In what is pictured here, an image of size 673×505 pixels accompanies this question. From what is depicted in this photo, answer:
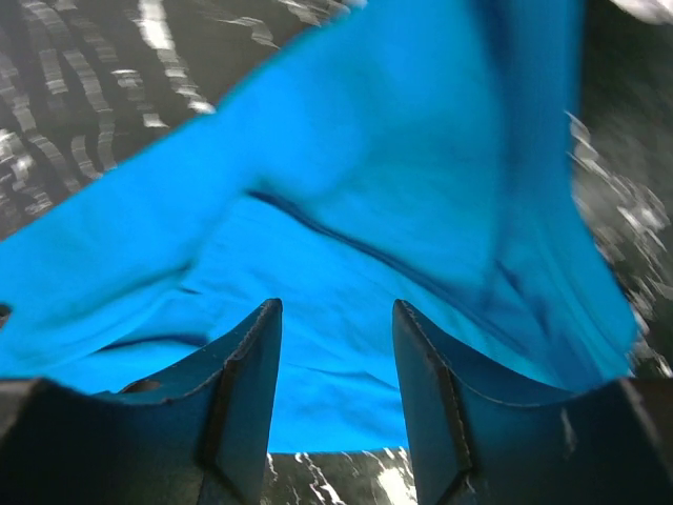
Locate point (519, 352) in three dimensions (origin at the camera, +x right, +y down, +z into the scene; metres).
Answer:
(0.077, 0.041, 0.175)

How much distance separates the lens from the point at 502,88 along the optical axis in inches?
6.36

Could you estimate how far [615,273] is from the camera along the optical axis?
0.176 metres

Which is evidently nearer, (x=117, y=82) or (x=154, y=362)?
(x=117, y=82)

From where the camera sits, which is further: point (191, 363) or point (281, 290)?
point (281, 290)

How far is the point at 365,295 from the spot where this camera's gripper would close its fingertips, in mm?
62

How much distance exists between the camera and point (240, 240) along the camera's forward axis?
0.222 meters

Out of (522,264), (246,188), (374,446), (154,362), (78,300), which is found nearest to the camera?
(522,264)

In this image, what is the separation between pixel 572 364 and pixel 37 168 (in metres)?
0.379

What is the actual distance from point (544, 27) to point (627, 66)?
0.034 metres

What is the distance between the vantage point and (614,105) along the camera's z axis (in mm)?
158

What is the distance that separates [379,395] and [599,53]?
191 mm

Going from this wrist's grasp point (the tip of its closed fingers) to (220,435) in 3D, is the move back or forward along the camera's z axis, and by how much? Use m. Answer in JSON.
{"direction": "back", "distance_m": 0.076}

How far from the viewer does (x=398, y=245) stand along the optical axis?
7.78 inches

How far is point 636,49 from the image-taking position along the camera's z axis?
0.495 ft

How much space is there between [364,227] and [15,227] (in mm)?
326

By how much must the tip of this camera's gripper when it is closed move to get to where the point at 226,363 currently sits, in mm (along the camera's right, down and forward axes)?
(-23, 4, -61)

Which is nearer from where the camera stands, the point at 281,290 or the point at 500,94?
the point at 500,94

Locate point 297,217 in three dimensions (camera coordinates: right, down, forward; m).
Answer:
(-0.022, -0.020, 0.208)

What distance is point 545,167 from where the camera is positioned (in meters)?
0.170

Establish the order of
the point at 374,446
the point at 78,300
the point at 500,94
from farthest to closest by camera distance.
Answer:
the point at 78,300
the point at 374,446
the point at 500,94

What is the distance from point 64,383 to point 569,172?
0.443m

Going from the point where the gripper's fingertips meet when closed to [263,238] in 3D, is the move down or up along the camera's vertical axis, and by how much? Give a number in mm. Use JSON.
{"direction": "up", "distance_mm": 29}

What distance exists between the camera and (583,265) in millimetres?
174

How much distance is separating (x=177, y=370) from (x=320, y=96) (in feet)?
0.493

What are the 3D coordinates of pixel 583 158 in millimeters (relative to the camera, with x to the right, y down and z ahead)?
(100, -41, 168)

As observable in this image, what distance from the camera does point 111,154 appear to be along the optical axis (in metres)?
0.276
